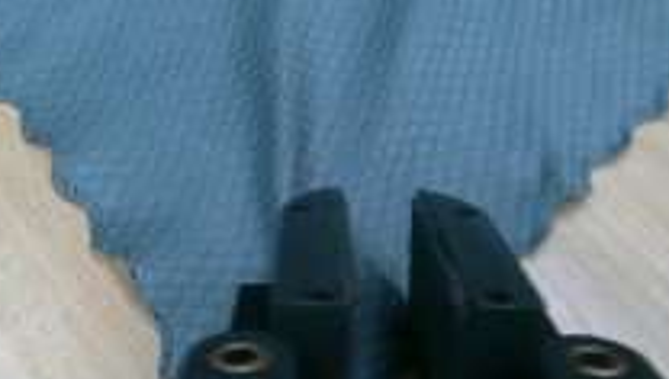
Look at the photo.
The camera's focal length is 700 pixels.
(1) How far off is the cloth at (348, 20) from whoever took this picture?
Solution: 5.6 in
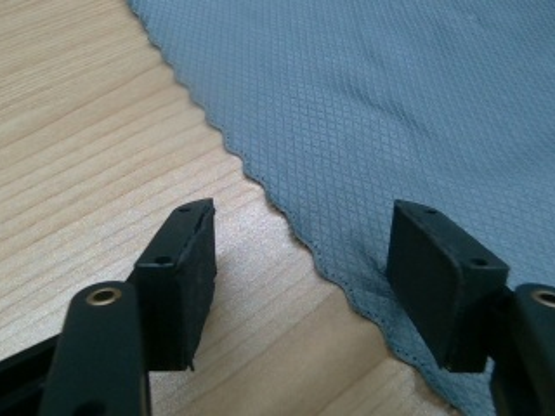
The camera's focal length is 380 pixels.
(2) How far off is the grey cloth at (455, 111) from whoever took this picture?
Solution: 5.7 in
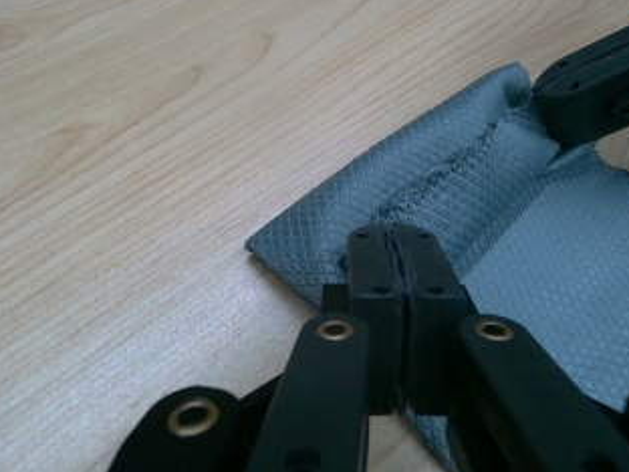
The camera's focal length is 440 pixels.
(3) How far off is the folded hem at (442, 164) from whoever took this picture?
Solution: 4.5 in
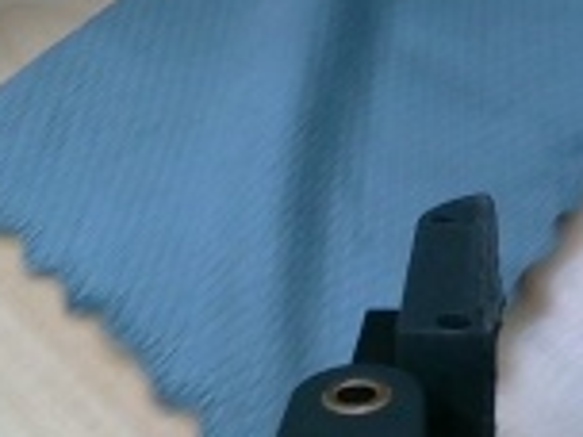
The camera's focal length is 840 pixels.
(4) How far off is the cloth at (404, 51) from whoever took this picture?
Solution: 7.1 in
